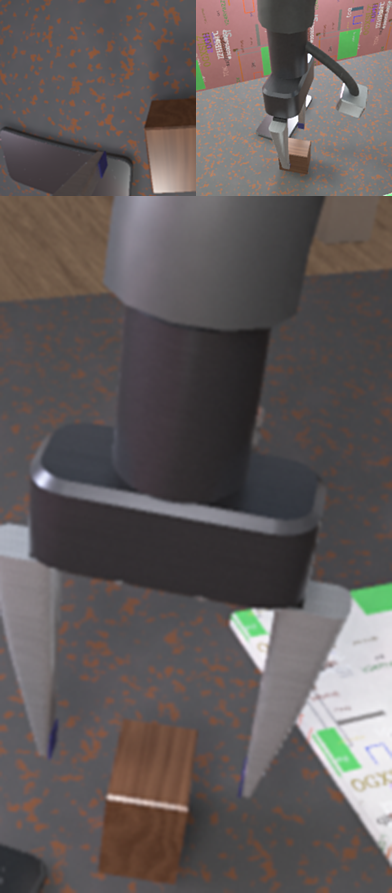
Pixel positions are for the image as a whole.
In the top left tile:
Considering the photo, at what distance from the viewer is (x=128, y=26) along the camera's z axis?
16.6cm

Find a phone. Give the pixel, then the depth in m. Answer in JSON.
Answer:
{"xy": [59, 163], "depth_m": 0.223}

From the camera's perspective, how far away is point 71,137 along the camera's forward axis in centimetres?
21.7

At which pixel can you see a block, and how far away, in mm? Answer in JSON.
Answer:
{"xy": [176, 145], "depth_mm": 127}

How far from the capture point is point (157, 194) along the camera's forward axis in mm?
209

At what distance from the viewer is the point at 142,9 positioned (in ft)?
0.520

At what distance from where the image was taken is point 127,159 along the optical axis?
0.199 meters

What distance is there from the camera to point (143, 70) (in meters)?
0.173
